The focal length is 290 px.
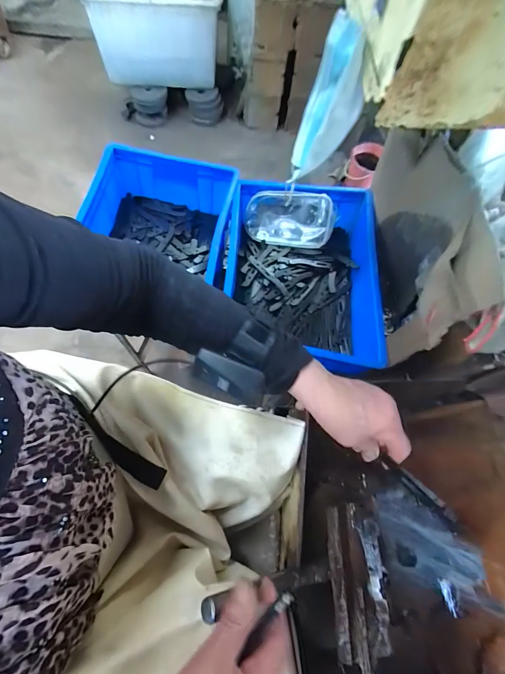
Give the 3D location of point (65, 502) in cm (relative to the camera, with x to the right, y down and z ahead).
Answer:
(-12.7, 11.3, 17.5)

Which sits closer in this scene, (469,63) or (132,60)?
(469,63)

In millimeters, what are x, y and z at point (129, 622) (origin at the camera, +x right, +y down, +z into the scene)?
(-122, 283, 249)

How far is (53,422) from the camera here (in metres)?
0.194

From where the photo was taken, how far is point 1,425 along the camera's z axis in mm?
168

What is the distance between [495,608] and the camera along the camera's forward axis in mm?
314

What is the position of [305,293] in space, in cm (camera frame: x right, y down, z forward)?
(11.4, -9.0, 65.7)

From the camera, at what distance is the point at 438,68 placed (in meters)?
0.294

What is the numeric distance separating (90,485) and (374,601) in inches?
13.77

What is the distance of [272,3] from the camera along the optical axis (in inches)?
60.76

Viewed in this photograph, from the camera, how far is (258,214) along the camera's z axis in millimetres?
717

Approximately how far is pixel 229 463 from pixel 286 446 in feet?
0.245

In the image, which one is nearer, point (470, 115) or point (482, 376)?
point (470, 115)

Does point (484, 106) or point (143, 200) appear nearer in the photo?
point (484, 106)

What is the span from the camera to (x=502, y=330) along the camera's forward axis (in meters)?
0.366

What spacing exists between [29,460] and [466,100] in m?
0.486

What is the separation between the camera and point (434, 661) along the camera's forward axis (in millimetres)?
377

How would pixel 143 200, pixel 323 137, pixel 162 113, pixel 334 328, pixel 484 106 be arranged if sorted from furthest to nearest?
pixel 162 113, pixel 143 200, pixel 334 328, pixel 323 137, pixel 484 106

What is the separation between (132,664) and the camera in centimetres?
24.7

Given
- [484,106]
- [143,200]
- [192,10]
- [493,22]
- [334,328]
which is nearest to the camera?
[493,22]

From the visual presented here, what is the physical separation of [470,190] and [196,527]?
0.559m

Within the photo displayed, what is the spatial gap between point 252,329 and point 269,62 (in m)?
1.943

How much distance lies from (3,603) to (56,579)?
30 mm
